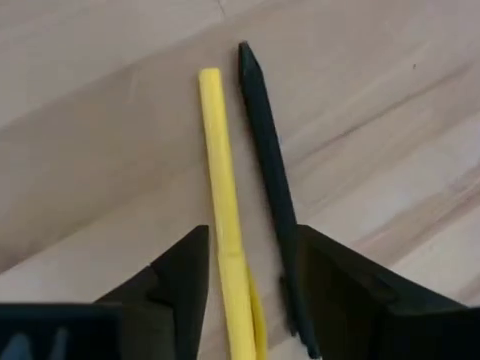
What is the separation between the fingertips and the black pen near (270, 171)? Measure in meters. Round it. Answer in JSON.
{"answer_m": 0.04}
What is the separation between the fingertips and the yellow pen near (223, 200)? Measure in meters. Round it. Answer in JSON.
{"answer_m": 0.03}
